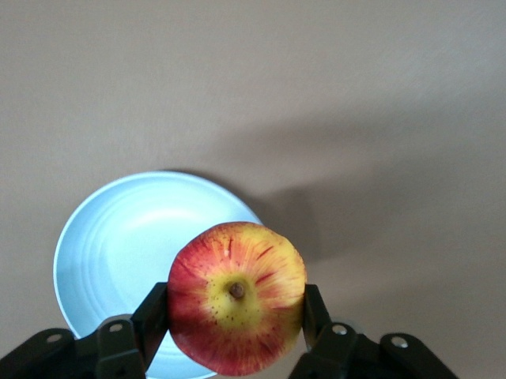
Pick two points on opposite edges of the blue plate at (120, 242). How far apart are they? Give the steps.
Real span ~ 17.0 cm
Edge pixels: (56, 292), (212, 183)
Span in the image = sqrt((212 - 56)**2 + (292 - 183)**2) = 190 px
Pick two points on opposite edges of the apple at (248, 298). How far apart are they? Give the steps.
Real span ~ 6.3 cm
Edge pixels: (168, 298), (303, 298)
Span in the image = 303 - 168 = 135 px
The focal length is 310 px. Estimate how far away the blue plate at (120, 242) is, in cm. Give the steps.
Depth = focal length * real span / span in the image = 310 * 17.0 / 190 = 27.7 cm
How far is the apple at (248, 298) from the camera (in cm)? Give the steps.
Depth = focal length * real span / span in the image = 310 * 6.3 / 135 = 14.5 cm
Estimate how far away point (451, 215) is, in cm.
28.2
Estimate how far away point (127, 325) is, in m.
0.113
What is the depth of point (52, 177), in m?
0.277
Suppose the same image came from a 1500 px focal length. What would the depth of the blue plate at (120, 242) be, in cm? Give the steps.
Depth = focal length * real span / span in the image = 1500 * 17.0 / 190 = 134.2 cm
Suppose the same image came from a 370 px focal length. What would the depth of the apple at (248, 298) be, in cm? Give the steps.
Depth = focal length * real span / span in the image = 370 * 6.3 / 135 = 17.3 cm
